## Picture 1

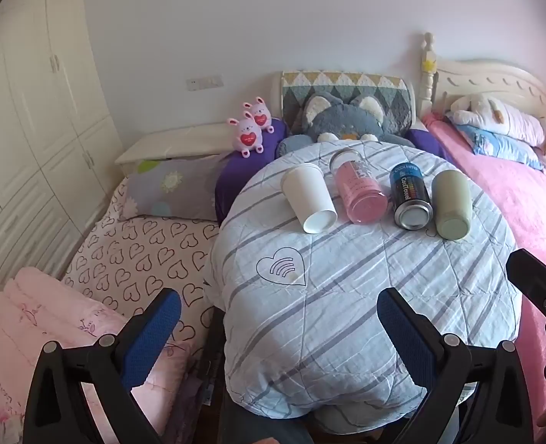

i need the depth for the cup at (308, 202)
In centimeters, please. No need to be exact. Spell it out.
Thirty-three centimetres

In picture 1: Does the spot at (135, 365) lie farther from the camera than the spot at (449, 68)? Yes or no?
No

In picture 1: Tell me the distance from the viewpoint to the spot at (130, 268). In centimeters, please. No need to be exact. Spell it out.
Eighty-nine centimetres

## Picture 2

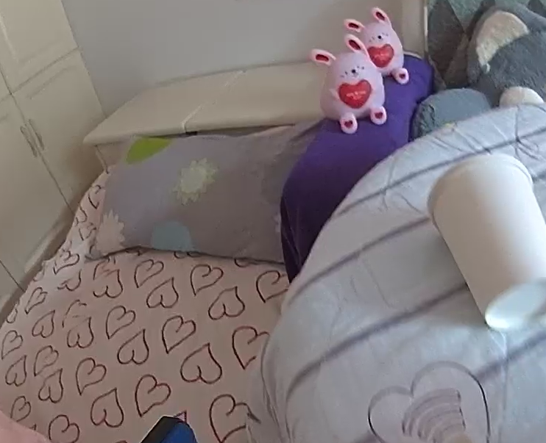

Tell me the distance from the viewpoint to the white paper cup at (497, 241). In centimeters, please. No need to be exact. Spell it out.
Twenty-three centimetres

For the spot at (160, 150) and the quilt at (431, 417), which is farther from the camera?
The spot at (160, 150)

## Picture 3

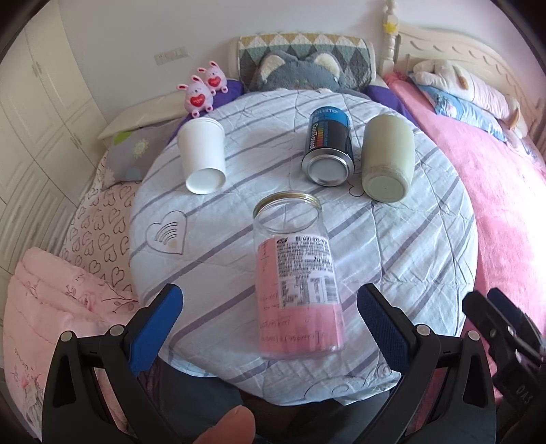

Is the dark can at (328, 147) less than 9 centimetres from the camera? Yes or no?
No

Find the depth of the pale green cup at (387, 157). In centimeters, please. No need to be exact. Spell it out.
Twenty centimetres

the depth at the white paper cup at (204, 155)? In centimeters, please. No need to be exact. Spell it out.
Twenty-four centimetres

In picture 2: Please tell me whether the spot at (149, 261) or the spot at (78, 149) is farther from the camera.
The spot at (78, 149)

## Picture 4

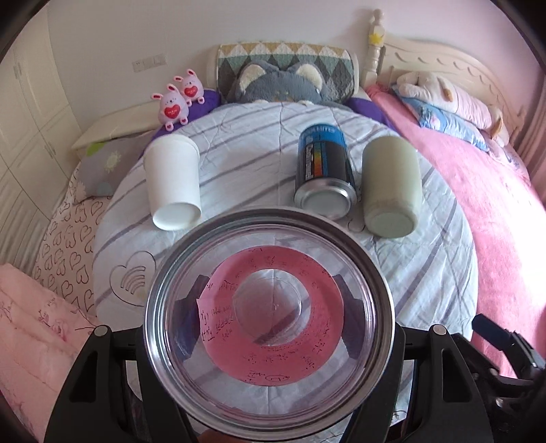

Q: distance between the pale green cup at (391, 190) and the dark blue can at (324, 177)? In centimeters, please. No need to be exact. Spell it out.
Seven centimetres

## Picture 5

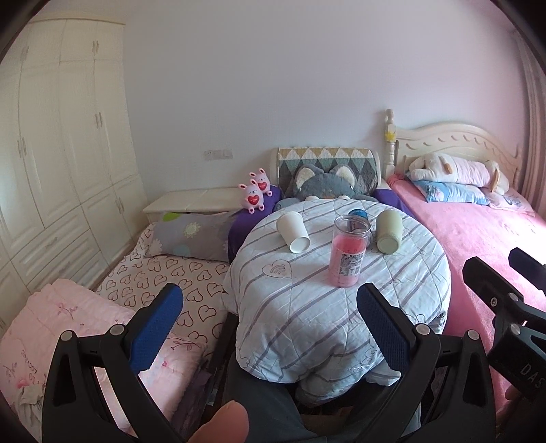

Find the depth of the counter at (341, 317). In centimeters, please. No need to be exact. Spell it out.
Thirty-three centimetres

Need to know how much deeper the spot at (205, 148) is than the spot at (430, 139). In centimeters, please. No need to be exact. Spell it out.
Forty-nine centimetres

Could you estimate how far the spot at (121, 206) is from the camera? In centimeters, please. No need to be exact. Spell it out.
One hundred sixty-two centimetres

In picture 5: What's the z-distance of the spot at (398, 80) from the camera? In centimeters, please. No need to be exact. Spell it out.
One hundred one centimetres

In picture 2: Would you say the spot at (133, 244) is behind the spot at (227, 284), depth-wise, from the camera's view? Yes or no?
Yes

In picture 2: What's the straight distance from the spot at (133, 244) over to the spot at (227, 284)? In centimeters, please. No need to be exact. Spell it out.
Thirty-five centimetres

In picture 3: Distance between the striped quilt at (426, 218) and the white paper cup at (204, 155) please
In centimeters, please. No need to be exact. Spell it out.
Twenty-nine centimetres

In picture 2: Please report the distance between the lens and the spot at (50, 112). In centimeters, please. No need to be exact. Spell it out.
One hundred seventy centimetres

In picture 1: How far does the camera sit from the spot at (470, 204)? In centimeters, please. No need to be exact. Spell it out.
Twenty-eight centimetres

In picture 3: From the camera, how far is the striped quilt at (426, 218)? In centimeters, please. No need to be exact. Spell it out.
Twenty-one centimetres

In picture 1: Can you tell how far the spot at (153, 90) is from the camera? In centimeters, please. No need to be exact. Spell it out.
One hundred thirty-three centimetres

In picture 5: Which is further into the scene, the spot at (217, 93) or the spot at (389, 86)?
The spot at (217, 93)

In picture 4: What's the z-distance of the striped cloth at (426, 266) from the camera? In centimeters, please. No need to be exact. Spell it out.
Eighteen centimetres

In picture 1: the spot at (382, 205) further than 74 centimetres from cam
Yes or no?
No

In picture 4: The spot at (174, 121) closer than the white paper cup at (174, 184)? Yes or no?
No

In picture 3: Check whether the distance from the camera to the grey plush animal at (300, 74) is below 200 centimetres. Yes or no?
Yes

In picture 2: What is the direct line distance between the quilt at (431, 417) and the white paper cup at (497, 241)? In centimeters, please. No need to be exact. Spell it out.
Ten centimetres

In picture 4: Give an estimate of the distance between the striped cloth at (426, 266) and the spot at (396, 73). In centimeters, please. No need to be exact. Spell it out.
One hundred twenty-three centimetres

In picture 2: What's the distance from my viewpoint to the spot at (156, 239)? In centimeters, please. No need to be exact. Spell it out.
One hundred thirteen centimetres

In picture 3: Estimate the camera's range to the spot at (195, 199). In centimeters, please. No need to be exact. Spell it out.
Twenty-seven centimetres

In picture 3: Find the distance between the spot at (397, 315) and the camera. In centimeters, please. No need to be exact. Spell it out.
Seven centimetres

